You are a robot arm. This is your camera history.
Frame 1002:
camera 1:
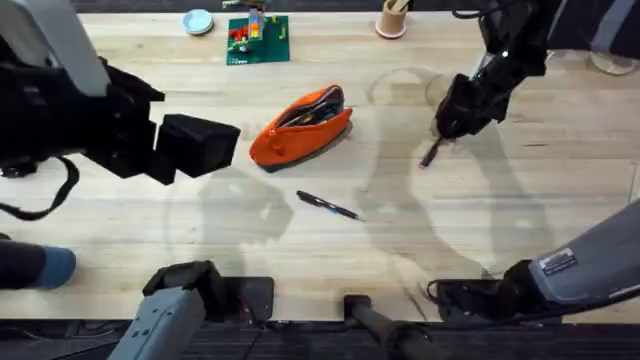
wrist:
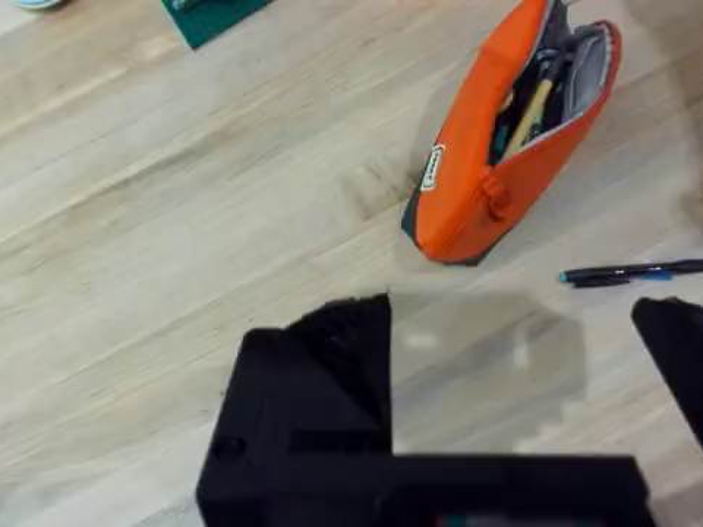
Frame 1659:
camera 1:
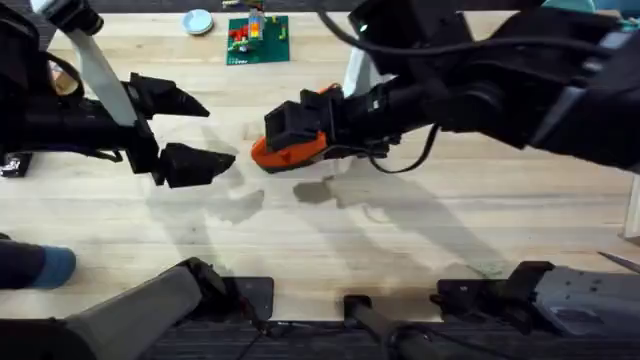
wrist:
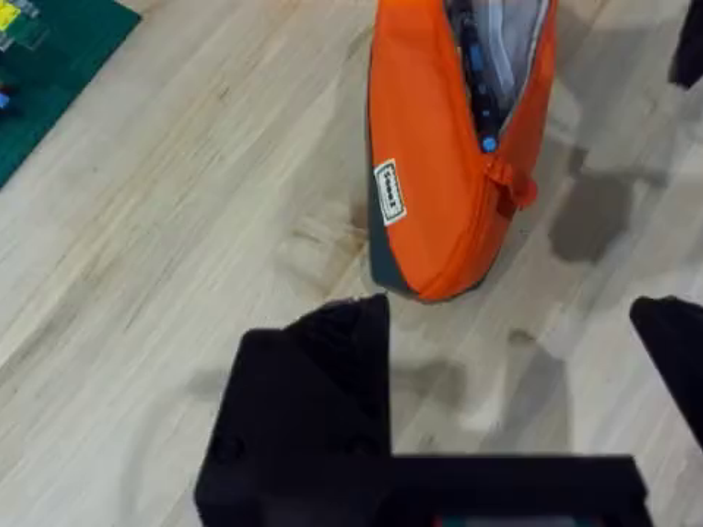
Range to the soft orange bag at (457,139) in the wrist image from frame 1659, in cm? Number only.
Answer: 29.2
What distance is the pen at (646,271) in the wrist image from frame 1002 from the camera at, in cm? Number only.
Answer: 43.2
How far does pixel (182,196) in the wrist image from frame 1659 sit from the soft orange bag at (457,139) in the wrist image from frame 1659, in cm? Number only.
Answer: 19.3
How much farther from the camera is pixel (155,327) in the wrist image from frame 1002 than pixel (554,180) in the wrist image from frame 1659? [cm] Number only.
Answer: 9.9
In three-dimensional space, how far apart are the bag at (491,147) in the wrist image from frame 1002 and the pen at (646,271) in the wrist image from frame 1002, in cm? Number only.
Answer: 17.2
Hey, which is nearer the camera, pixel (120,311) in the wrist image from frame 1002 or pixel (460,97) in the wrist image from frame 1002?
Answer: pixel (460,97) in the wrist image from frame 1002
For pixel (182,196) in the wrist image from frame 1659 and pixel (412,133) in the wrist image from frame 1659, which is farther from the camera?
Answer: pixel (182,196) in the wrist image from frame 1659
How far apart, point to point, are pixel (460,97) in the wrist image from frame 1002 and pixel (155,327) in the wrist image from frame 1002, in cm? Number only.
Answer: 32.4
